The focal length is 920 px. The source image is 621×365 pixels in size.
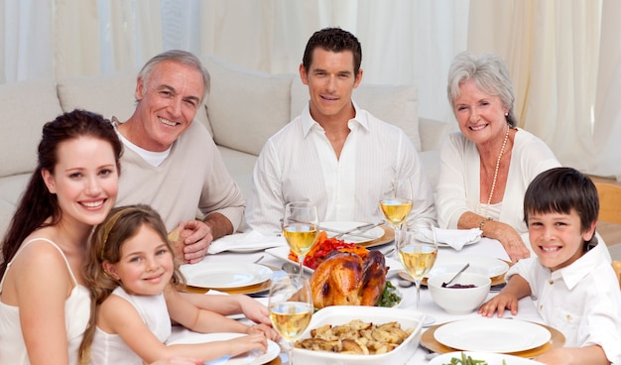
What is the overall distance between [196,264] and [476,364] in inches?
36.1

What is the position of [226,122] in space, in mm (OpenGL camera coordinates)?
(-472, 338, -5156)

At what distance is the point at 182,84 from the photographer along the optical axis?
8.92ft

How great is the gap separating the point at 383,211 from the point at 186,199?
2.71 feet

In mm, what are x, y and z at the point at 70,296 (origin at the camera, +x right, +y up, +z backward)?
(-455, -216, -1739)

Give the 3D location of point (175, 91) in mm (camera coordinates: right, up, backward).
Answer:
(-401, 268, -2711)

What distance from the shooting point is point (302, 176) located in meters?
3.04

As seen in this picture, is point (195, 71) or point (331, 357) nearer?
point (331, 357)

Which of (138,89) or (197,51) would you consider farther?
(197,51)

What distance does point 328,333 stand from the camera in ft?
5.38

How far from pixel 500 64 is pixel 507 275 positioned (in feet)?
3.22

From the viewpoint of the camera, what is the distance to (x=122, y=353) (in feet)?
5.65

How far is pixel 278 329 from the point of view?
1.49 meters

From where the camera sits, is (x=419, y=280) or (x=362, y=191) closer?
(x=419, y=280)

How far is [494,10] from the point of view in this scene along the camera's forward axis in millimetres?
6102

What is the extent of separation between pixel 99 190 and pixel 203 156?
3.72 feet

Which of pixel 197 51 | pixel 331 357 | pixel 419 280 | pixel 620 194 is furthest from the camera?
pixel 197 51

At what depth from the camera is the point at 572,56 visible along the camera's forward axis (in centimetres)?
598

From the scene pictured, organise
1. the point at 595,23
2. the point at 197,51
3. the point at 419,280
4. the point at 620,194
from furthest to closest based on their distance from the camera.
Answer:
the point at 197,51
the point at 595,23
the point at 620,194
the point at 419,280

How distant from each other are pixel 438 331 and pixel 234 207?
1406mm

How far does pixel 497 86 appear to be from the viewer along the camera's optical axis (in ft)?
9.39

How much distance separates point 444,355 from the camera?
156cm

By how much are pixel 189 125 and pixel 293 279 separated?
1466mm
